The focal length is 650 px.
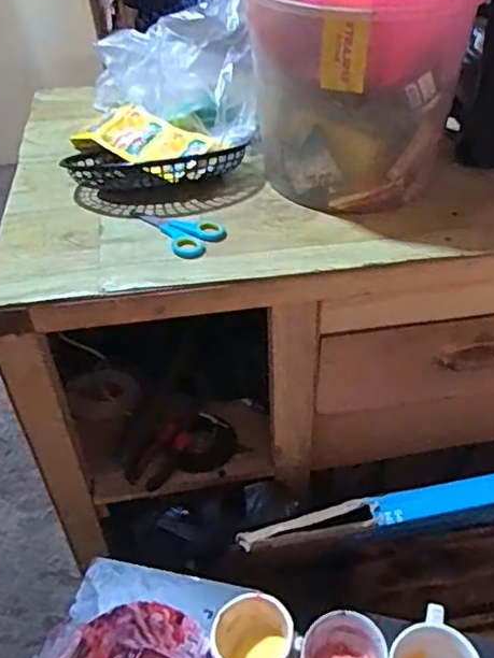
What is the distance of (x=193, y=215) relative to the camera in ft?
2.44

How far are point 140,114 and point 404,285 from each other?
16.47 inches

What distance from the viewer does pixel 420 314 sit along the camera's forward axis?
734 millimetres

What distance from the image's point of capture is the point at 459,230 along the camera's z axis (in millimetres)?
705

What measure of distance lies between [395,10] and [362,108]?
110 millimetres

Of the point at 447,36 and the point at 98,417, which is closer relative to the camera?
the point at 447,36

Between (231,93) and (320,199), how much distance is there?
0.569ft

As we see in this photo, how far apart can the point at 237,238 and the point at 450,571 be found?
0.54 m

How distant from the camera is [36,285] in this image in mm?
660

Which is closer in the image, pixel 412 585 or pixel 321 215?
pixel 321 215

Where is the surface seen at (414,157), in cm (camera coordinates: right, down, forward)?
(18.7, -19.1, 70.6)

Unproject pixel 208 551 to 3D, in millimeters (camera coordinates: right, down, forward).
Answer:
(-45, 265, 782)

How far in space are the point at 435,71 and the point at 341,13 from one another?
123 millimetres

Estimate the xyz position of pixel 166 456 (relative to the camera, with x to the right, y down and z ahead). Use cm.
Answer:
(-10.8, 17.3, 89.3)

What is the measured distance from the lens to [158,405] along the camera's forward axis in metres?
0.90

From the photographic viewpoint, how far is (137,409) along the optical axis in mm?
918

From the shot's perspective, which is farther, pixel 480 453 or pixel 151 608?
pixel 480 453

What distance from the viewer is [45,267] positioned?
2.236 feet

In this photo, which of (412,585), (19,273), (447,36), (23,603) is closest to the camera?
(447,36)

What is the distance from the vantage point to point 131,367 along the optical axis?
36.72 inches

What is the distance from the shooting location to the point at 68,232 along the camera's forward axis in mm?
730

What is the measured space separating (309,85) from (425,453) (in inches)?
23.68

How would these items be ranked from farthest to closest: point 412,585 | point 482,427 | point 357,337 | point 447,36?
point 482,427, point 412,585, point 357,337, point 447,36
